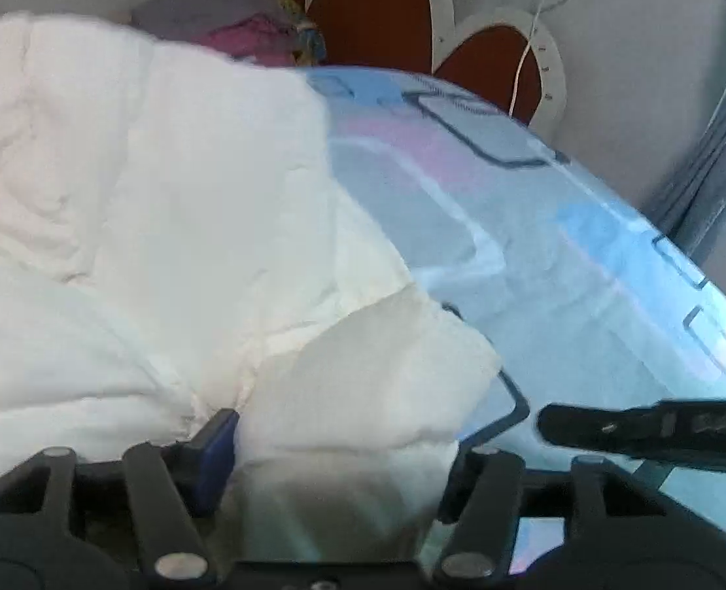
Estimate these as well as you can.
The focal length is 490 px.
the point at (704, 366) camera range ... 43.0 centimeters
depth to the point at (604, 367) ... 36.1 centimeters
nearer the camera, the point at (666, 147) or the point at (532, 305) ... The point at (532, 305)
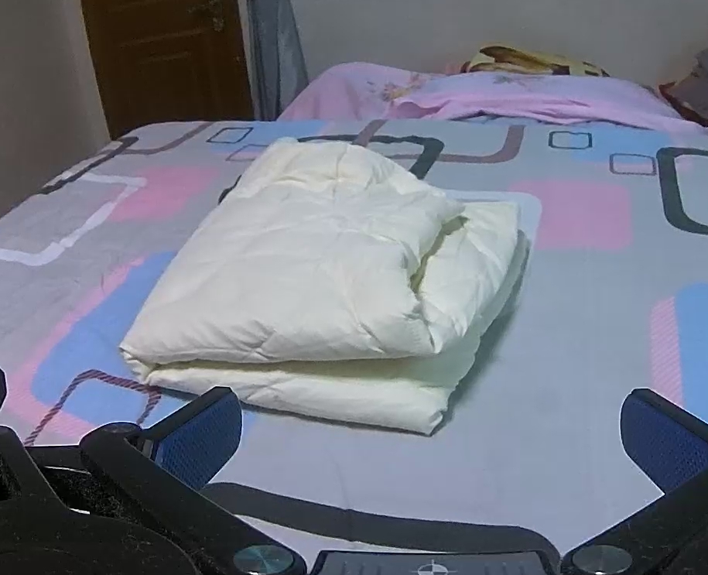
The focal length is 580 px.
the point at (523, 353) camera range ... 36.5 centimeters
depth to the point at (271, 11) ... 205.2 centimeters
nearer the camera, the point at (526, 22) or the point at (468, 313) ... The point at (468, 313)
